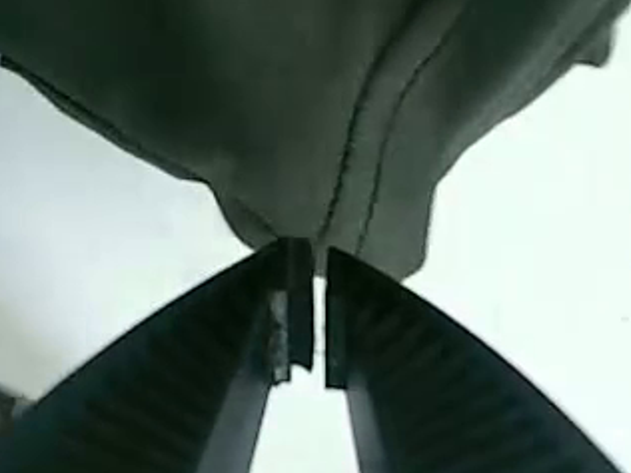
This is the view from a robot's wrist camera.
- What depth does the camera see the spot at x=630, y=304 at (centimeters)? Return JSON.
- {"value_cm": 18.8}
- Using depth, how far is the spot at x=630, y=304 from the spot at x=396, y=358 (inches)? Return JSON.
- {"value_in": 3.8}
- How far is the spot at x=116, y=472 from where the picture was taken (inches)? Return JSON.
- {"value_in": 3.6}
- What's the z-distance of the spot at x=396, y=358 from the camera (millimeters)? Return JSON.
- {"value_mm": 109}
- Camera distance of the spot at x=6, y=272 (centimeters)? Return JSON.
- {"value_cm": 22.5}
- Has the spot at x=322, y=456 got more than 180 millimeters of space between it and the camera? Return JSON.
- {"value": true}
